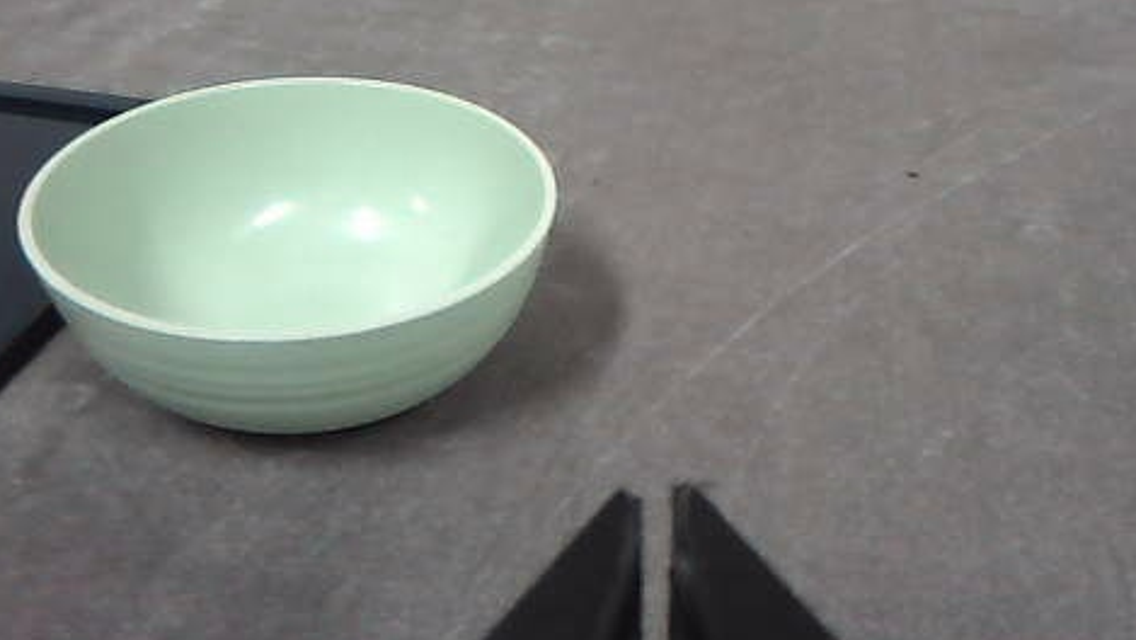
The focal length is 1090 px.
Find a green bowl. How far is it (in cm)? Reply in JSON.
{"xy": [289, 248], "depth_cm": 35.8}
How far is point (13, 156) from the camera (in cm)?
39.7
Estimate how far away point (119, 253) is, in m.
0.313
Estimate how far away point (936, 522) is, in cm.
28.9
